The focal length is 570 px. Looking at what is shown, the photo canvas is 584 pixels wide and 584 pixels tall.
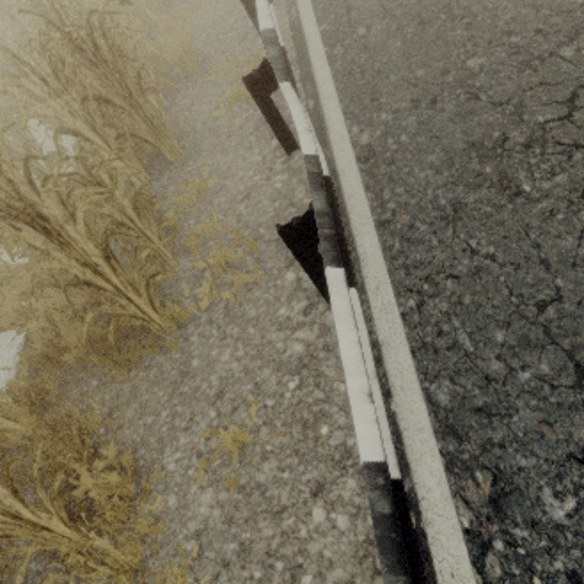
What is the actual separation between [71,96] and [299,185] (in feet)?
8.02

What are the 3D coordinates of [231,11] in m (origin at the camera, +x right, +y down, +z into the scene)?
(-0.88, -4.09, 7.89)

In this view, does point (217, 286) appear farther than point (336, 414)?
Yes

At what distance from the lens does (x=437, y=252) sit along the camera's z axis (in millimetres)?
3694

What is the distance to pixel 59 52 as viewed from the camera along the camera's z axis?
5012 mm

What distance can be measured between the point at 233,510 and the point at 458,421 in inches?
56.9

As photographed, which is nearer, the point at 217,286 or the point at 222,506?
the point at 222,506

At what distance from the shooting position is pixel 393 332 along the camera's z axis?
3.54m

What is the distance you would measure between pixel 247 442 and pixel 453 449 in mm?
1333

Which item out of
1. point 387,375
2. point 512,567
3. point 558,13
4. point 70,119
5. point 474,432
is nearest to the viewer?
point 512,567

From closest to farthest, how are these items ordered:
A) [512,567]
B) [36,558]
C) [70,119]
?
1. [512,567]
2. [36,558]
3. [70,119]

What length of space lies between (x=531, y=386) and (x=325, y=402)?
1201 mm

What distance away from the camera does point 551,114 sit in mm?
3862

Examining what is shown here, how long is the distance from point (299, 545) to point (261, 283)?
194 centimetres

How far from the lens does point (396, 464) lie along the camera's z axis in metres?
2.46

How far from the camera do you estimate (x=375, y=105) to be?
4.84 m

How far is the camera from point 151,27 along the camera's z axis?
351 inches

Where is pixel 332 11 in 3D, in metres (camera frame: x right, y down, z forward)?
(0.45, -3.15, 6.16)

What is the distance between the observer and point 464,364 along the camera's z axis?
10.5 ft

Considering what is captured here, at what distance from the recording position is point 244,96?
631 cm

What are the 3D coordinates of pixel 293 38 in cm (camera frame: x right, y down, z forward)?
(1, -299, 646)

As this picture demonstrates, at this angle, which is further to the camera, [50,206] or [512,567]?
[50,206]

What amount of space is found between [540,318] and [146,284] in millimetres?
2627
